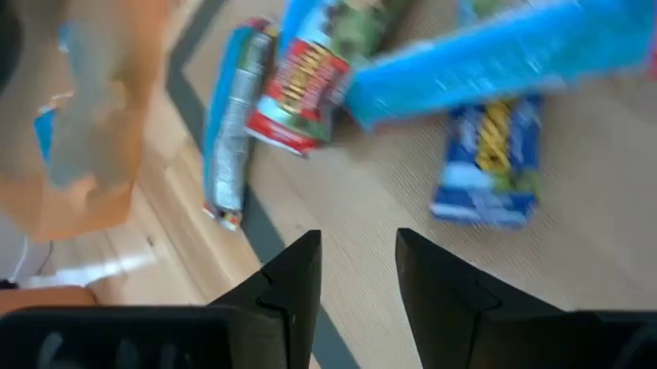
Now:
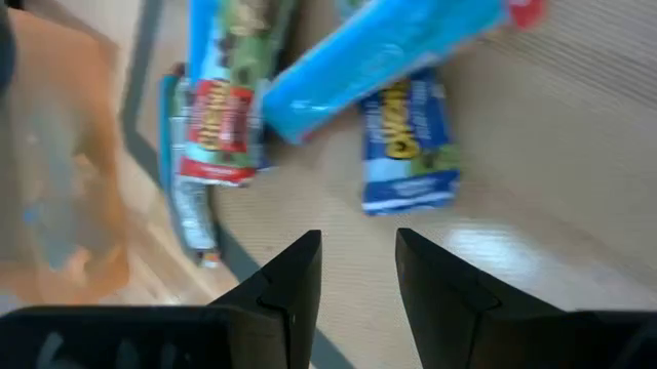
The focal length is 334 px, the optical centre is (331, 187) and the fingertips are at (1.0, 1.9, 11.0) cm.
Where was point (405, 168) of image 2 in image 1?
[489, 180]
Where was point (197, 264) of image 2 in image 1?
[216, 222]
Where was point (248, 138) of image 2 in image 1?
[325, 111]
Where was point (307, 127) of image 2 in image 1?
[390, 116]
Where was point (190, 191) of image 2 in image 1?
[234, 147]
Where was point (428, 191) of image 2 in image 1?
[503, 209]
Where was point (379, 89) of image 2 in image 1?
[484, 99]
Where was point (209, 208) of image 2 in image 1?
[245, 171]
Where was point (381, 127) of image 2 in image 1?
[475, 135]
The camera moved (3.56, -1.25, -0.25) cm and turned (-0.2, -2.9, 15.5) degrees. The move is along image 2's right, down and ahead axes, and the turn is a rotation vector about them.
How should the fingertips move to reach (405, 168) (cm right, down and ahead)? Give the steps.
Match in image 1: (489, 180)
Lens distortion: small
Without the rotation = (489, 180) rotated by (0.2, 2.9, -15.5) degrees = (502, 133)
Disparity in x = 502 - 405 = 97 px
Pixels from centre = 502 - 331 = 171 px
Depth = (focal length · move right - pixels from centre · move ahead) / disparity = (334 · 3.56 - 171 · (-0.25)) / 97 = (1189.04 - (-42.75)) / 97 = 1231.79 / 97 = 12.7 cm
Right of the camera = (x - centre x) · depth / focal length = (405 - 331) · 12.7 / 334 = 2.8 cm
Down from the camera = (y - centre y) · depth / focal length = (168 - 187) · 12.7 / 334 = -0.7 cm
Offset = (right, down, depth) - fingertips = (2.8, -0.7, 12.7) - (1.0, 1.9, 11.0) = (1.8, -2.6, 1.7) cm
Between the fingers? no
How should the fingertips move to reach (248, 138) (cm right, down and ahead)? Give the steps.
Match in image 1: (325, 111)
Lens distortion: small
Without the rotation = (325, 111) rotated by (0.2, 2.9, -15.5) degrees = (321, 112)
Disparity in x = 321 - 248 = 73 px
Pixels from centre = 321 - 331 = -10 px
Depth = (focal length · move right - pixels from centre · move ahead) / disparity = (334 · 3.56 - (-10) · (-0.25)) / 73 = (1189.04 - 2.5) / 73 = 1186.54 / 73 = 16.3 cm
Right of the camera = (x - centre x) · depth / focal length = (248 - 331) · 16.3 / 334 = -4.1 cm
Down from the camera = (y - centre y) · depth / focal length = (138 - 187) · 16.3 / 334 = -2.4 cm
Offset = (right, down, depth) - fingertips = (-4.1, -2.4, 16.3) - (1.0, 1.9, 11.0) = (-5.1, -4.3, 5.3) cm
Between the fingers? no
